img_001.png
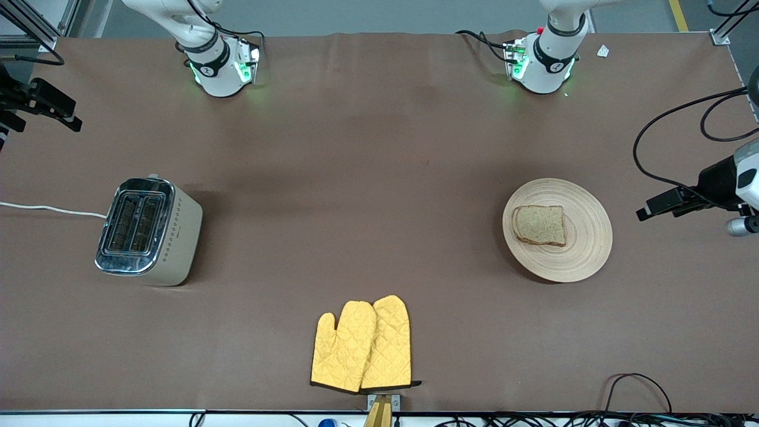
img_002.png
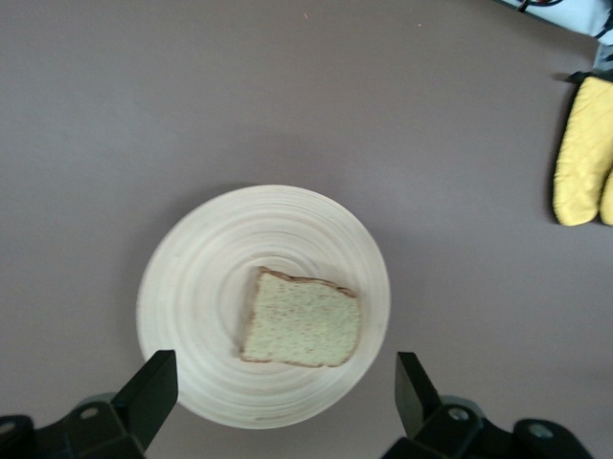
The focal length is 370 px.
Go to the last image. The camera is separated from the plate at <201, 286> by 44.6cm.
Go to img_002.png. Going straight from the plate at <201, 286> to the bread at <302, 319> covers 13.1cm.
